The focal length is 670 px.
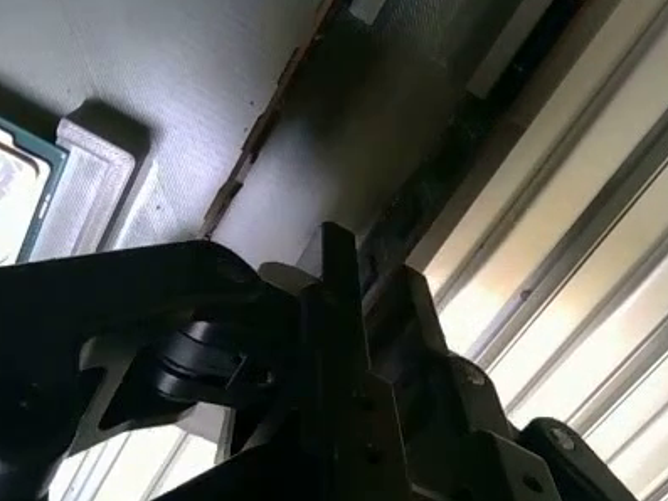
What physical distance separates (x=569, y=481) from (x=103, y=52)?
4.95 inches

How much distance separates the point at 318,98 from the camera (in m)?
0.151

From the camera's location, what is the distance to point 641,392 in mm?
191

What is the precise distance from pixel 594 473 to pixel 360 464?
1.89 inches

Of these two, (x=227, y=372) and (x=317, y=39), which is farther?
(x=317, y=39)

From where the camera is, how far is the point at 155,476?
20.7 centimetres

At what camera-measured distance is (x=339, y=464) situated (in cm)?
7.5

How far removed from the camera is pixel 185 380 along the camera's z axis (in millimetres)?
105

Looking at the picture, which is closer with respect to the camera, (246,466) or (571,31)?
(246,466)

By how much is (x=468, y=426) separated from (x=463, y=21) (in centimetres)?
8.7

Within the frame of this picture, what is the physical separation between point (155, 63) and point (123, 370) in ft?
0.261

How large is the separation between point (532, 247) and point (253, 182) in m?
0.074

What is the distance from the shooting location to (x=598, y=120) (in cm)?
15.9

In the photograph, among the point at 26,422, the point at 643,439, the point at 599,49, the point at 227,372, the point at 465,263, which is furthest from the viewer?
the point at 643,439

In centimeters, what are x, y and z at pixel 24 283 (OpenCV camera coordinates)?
(-4.0, 0.4, 8.7)

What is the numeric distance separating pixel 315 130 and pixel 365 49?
21 mm

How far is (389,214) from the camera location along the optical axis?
0.161 meters

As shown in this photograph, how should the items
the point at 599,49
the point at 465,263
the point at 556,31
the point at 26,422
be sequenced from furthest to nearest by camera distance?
1. the point at 465,263
2. the point at 599,49
3. the point at 556,31
4. the point at 26,422

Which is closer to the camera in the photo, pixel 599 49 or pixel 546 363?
pixel 599 49

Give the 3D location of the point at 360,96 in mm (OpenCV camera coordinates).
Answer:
(6, -34, 150)

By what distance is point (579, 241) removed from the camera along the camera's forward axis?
0.565ft

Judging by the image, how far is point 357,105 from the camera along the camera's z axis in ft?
0.495

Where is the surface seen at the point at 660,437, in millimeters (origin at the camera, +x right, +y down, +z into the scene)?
(100, 57, 198)
